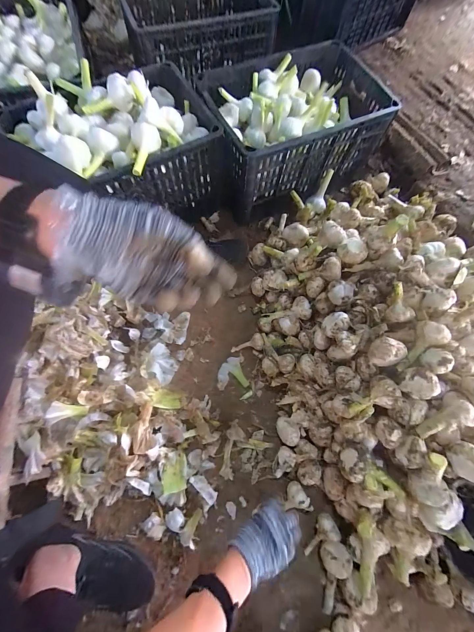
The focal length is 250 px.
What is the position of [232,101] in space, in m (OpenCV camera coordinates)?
(-0.011, -0.566, 0.648)

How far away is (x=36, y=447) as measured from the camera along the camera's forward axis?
0.491m

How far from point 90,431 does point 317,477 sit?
49.0cm

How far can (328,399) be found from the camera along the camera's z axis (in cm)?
49.8

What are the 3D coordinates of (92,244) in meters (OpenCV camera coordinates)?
(-0.124, -0.061, 0.211)

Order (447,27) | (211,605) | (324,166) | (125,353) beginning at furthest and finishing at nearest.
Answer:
(447,27)
(324,166)
(125,353)
(211,605)

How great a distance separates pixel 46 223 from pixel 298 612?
2.531ft

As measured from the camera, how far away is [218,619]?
0.294 metres

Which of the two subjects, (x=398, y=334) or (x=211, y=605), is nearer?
(x=211, y=605)

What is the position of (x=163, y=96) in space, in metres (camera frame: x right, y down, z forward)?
(-0.205, -0.616, 0.688)

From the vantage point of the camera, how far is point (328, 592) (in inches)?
19.28

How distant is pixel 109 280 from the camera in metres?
0.233

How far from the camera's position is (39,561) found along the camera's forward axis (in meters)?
0.393

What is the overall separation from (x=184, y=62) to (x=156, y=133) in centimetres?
61.4

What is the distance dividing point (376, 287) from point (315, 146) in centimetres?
38.4

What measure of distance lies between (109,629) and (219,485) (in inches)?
11.90

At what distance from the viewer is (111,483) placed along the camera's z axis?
51.5 centimetres

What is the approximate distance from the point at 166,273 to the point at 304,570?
0.656 meters

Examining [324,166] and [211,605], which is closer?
[211,605]

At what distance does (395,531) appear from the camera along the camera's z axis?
1.416 feet

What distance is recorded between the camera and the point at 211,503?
51.2 cm

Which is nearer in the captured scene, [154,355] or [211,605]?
[211,605]

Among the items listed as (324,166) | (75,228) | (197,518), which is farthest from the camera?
(324,166)
